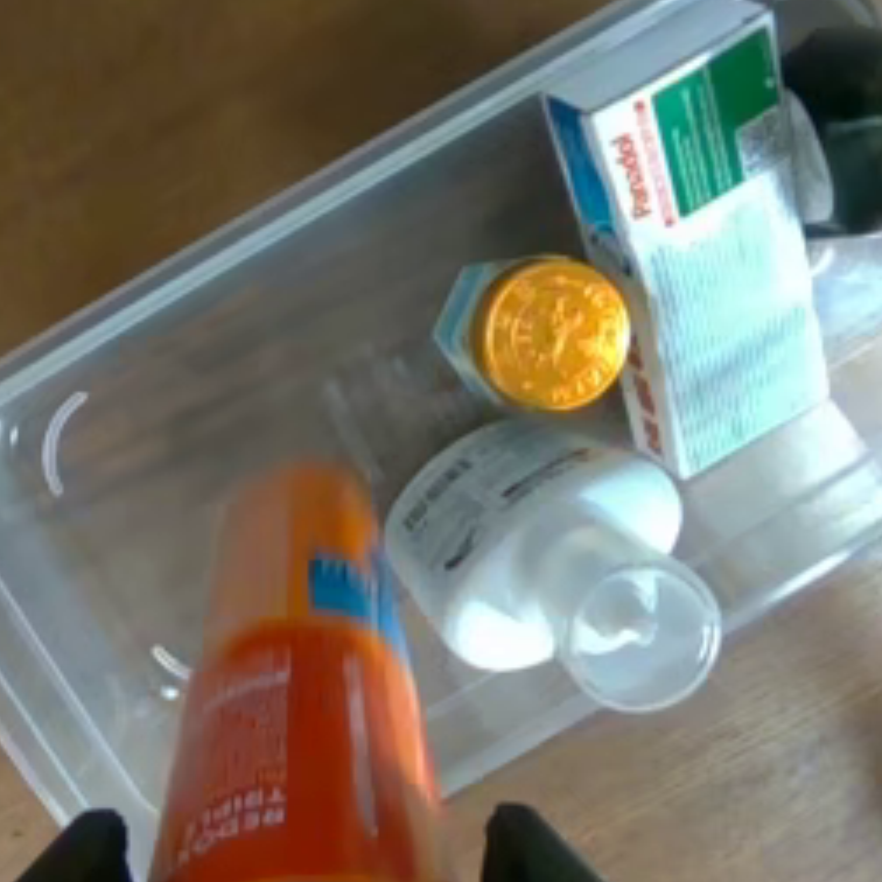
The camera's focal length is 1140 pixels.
After exchanging the two side halves of this picture, would the right half contain the part of the container located at column 47, row 481?
(A) no
(B) yes
Answer:
B
Swinging the camera right or left would put the container located at column 47, row 481 farther from the centre of view. Which is it?
(A) right
(B) left
Answer:
A
